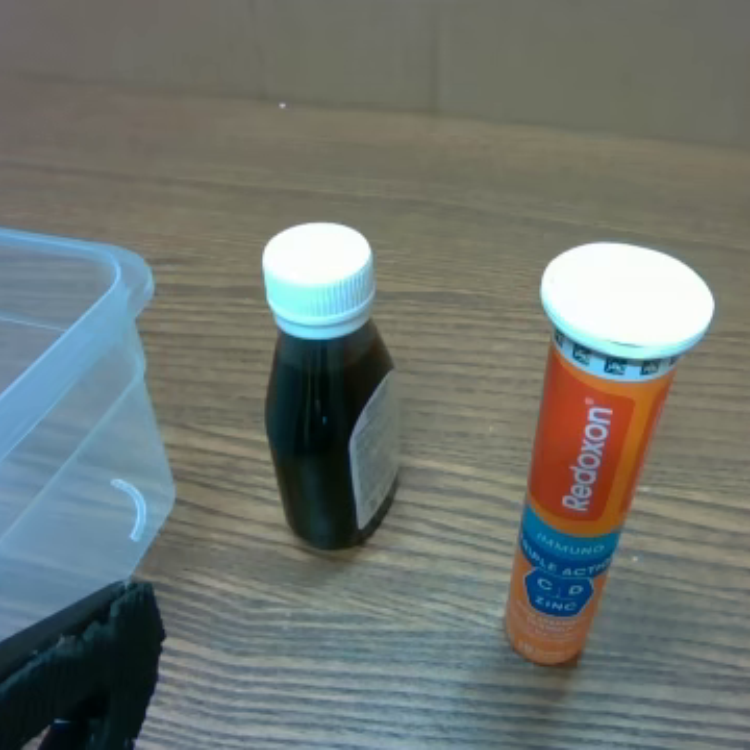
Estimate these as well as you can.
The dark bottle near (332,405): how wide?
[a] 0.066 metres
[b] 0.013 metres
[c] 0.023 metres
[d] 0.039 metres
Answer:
d
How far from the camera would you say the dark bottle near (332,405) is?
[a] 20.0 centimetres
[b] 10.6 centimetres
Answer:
a
